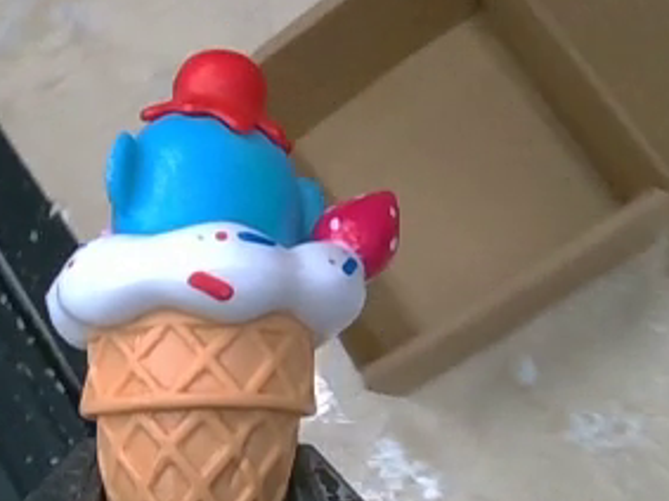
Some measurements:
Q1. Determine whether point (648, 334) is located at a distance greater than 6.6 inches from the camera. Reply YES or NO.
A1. YES

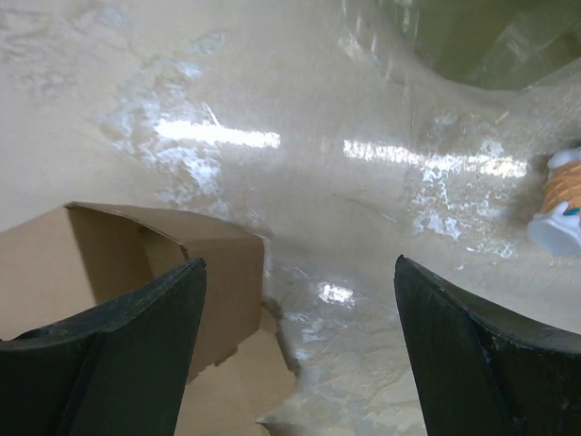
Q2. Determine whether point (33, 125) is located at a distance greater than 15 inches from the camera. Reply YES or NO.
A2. NO

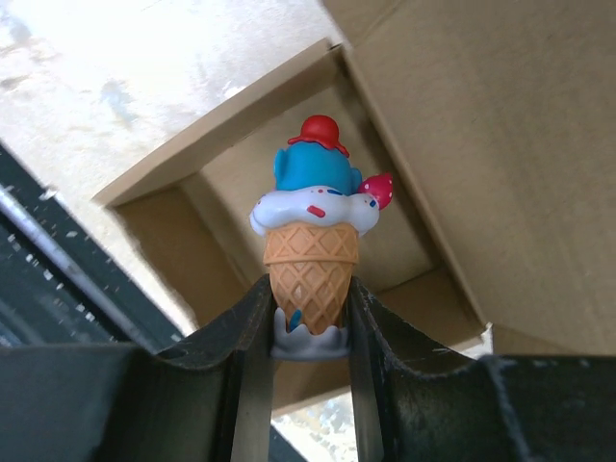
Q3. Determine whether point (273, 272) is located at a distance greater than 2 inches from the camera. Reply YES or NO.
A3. YES

